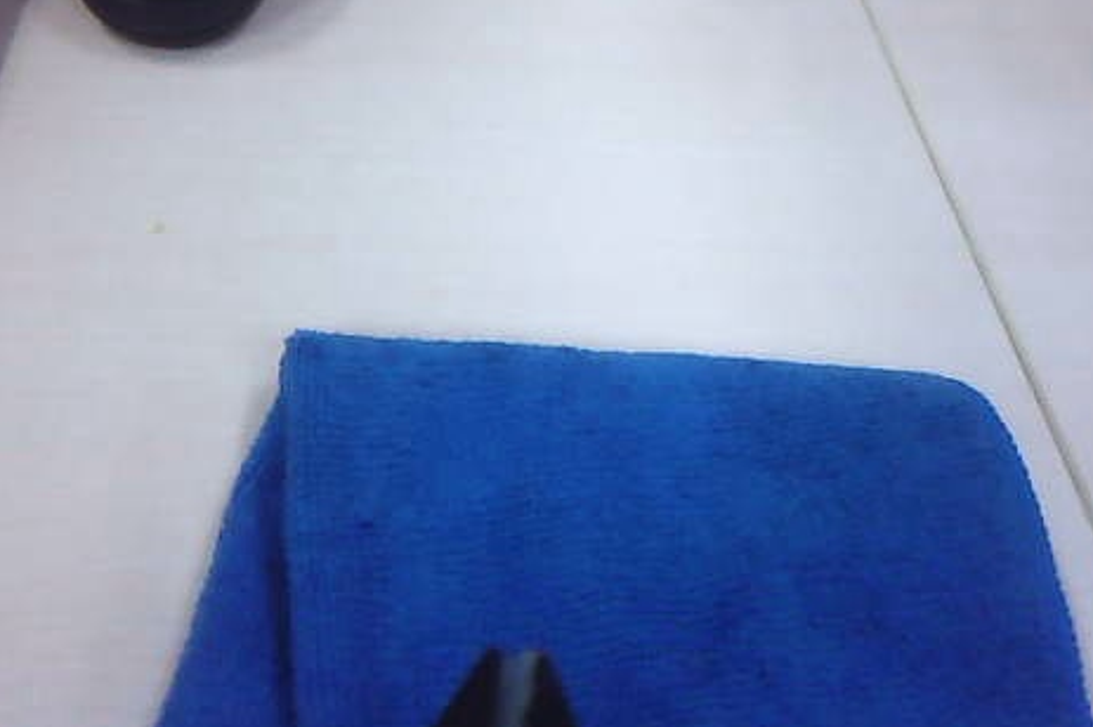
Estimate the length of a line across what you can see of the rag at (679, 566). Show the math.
Physical size ≈ 16.8 cm
Endpoints: (211, 566), (1056, 566)
Size in the image = 1056 - 211 = 845 px
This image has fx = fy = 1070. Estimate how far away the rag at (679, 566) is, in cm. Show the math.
Depth = focal length × physical size / size in the image = 1070 × 16.8 / 845 = 21.3 cm
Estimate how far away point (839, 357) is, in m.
0.28
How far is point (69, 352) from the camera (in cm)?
23.1
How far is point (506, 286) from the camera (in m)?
0.27
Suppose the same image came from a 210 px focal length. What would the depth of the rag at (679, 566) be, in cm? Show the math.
Depth = focal length × physical size / size in the image = 210 × 16.8 / 845 = 4.2 cm
